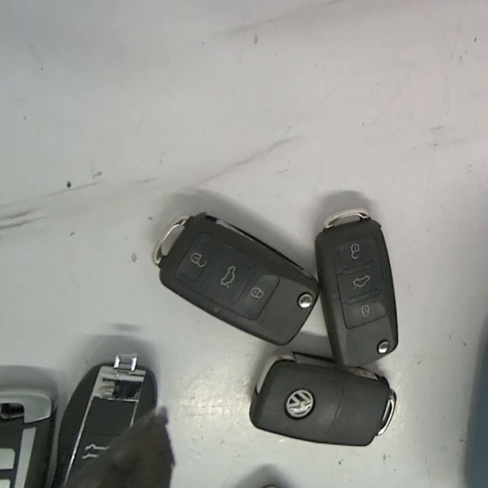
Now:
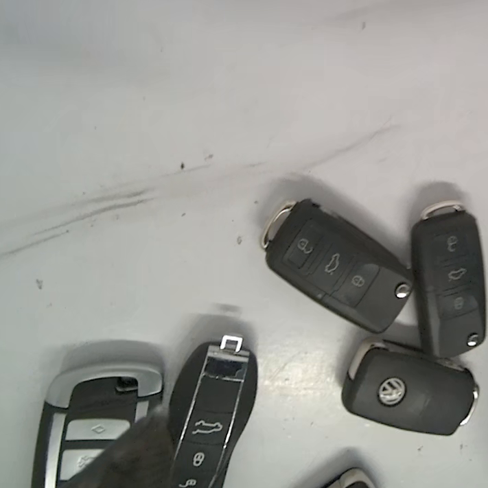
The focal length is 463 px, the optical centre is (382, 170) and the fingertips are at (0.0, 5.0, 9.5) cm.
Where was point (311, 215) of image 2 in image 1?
[204, 229]
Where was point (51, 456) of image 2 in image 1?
out of view
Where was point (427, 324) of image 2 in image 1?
[335, 334]
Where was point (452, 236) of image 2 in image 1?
[355, 244]
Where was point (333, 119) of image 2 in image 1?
[229, 133]
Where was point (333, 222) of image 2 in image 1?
[230, 235]
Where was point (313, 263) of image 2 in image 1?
[207, 277]
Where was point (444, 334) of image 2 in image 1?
[352, 342]
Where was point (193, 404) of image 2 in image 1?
[82, 428]
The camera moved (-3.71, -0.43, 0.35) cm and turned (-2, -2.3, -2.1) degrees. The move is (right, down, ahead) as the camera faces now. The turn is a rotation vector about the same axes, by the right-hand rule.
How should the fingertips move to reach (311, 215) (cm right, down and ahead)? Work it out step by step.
Same point in image 1: (204, 229)
Lens distortion: small
Corrected for the turn = (204, 229) rotated by (2, 2.3, 2.1) degrees = (224, 206)
Parallax in x = 224 - 311 = -87 px
Pixels from centre = 224 - 382 = -158 px
Depth = (focal length * move right - pixels from centre * move ahead) / parallax = (463 * (-3.71) - (-158) * 0.35) / (-87) = (-1717.73 - (-55.3)) / (-87) = -1662.43 / (-87) = 19.1 cm
Right of the camera ~ -3.0 cm
Down from the camera ~ 1.7 cm
From the fingertips = (right, down, depth) - fingertips = (-3.0, 1.7, 19.1) - (0.0, 5.0, 9.5) = (-3.0, -3.3, 9.6) cm
Between the fingers? no
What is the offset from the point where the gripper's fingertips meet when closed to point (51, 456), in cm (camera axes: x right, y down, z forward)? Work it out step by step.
Same point in image 1: out of view, so can't triangulate
Depth by eye ~ 17.2 cm
Right of the camera ~ -12.4 cm
Down from the camera ~ 10.0 cm
From the fingertips = (right, down, depth) - fingertips = (-12.4, 10.0, 17.2) - (0.0, 5.0, 9.5) = (-12.4, 5.0, 7.7) cm
Between the fingers? no
